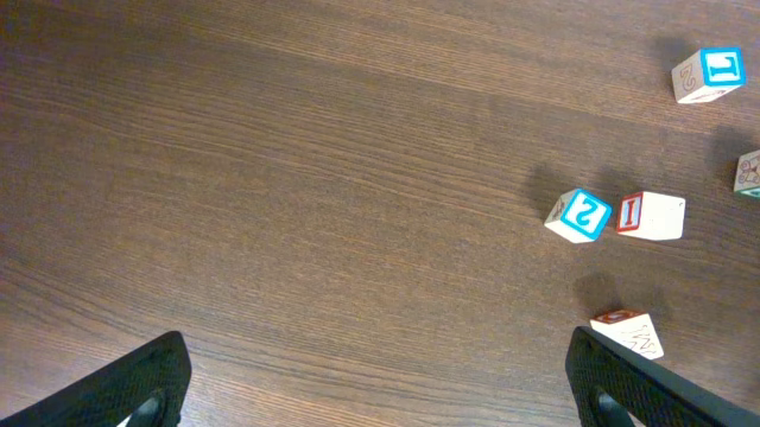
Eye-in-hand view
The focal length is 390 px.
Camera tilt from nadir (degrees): 8 degrees
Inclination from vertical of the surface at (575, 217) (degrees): 87 degrees
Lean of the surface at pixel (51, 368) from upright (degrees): 90 degrees
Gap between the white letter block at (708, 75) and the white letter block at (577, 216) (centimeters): 12.0cm
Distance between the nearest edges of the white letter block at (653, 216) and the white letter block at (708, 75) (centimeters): 8.9cm
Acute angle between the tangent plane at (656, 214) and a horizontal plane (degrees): 2 degrees
